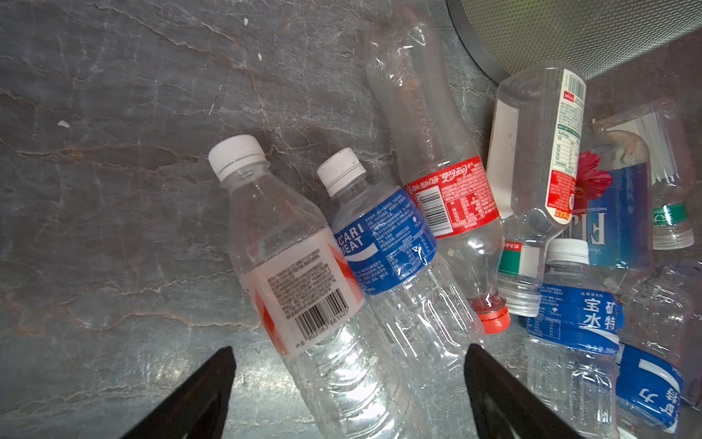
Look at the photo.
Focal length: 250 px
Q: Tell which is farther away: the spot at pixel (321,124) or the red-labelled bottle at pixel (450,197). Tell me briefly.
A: The spot at pixel (321,124) is the more distant one.
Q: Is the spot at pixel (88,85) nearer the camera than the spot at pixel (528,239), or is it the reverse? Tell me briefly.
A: The nearer one is the spot at pixel (88,85).
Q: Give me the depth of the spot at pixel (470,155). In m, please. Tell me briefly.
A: The depth is 0.185 meters.
